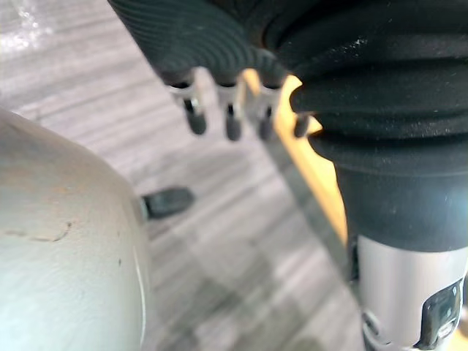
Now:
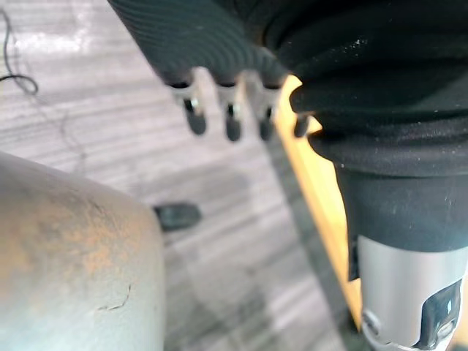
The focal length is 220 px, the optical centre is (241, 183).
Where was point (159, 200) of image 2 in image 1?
[149, 188]
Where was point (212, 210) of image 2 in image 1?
[205, 190]
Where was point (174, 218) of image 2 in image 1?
[165, 204]
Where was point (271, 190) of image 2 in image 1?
[261, 160]
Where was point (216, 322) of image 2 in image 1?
[228, 294]
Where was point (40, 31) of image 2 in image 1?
out of view
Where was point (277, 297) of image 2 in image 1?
[282, 262]
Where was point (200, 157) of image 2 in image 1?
[182, 138]
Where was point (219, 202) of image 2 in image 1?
[210, 181]
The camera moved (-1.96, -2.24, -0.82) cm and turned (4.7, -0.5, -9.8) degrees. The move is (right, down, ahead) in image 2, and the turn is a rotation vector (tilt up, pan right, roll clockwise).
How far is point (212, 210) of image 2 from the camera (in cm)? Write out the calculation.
Match in image 1: (205, 190)
Lens distortion: small
Corrected for the turn = (205, 190) rotated by (-4.7, 0.5, 9.8) degrees = (205, 202)
Disparity in y = 202 - 210 = -8 px, too small to triangulate
Estimated depth ≈ 56.2 cm
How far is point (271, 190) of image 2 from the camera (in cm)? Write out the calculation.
Match in image 1: (261, 160)
Lens distortion: small
Corrected for the turn = (261, 160) rotated by (-4.7, 0.5, 9.8) degrees = (265, 182)
Disparity in y = 182 - 190 = -8 px, too small to triangulate
Estimated depth ≈ 64.1 cm
